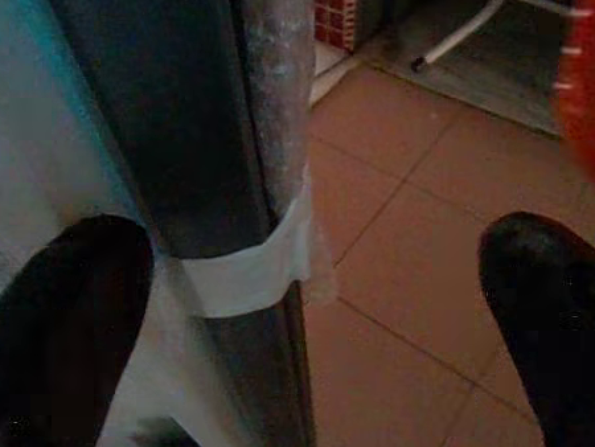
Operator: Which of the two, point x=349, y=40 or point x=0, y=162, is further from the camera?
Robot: point x=349, y=40
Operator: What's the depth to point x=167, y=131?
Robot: 9.2 centimetres
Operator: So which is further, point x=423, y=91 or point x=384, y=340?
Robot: point x=423, y=91
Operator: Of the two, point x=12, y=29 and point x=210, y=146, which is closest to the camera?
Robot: point x=12, y=29
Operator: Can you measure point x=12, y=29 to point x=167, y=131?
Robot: 2.8 centimetres
